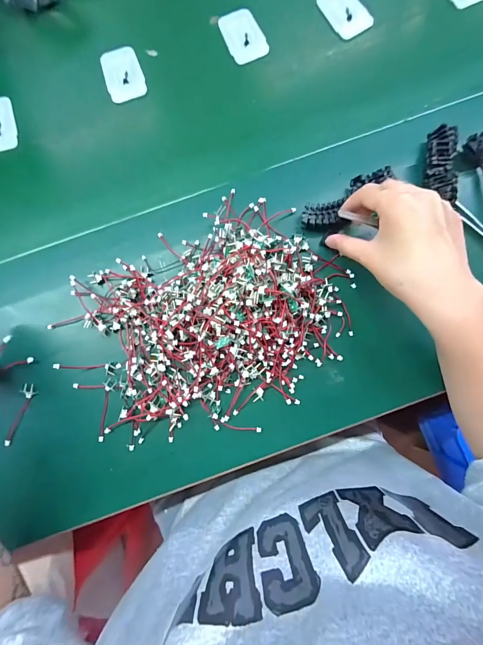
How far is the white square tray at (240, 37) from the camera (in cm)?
37.5
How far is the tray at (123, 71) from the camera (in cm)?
37.0
